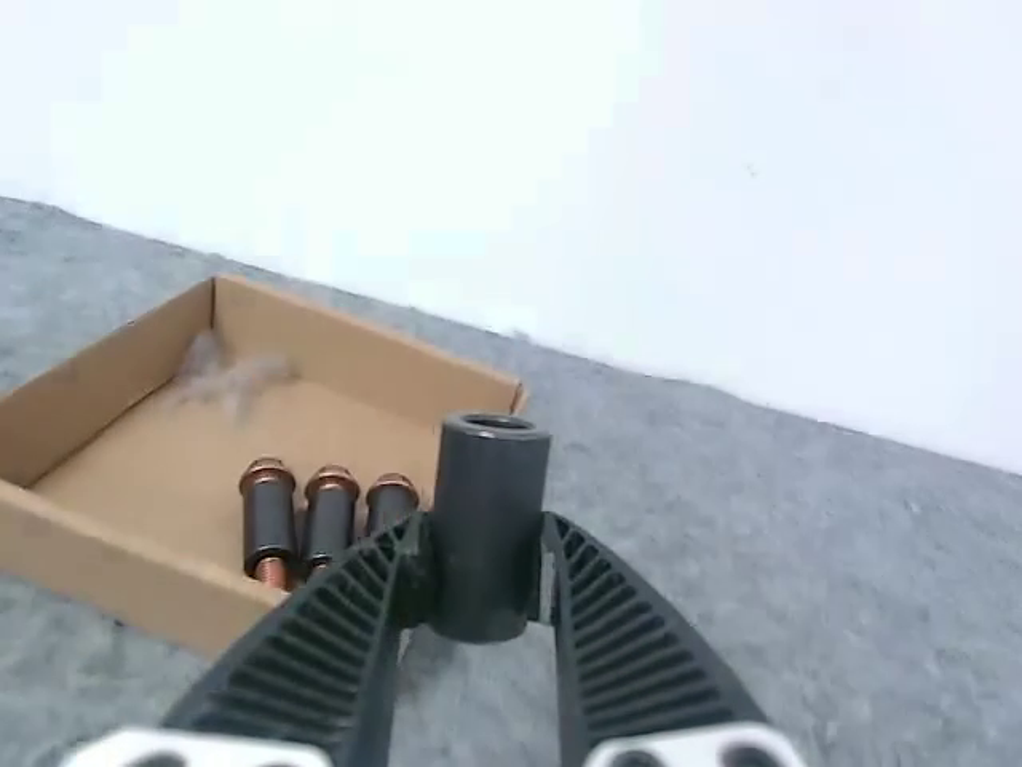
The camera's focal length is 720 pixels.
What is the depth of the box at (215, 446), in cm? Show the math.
Physical span ≈ 19.2 cm
Opposite edges: (35, 582), (375, 327)
Span in pixels = √((375 - 35)² + (582 - 327)²) = 425 px
Depth = focal length · physical span / span in pixels = 720 · 19.2 / 425 = 32.5 cm
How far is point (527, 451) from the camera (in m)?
0.12
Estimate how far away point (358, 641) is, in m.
0.09
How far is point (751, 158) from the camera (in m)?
0.45
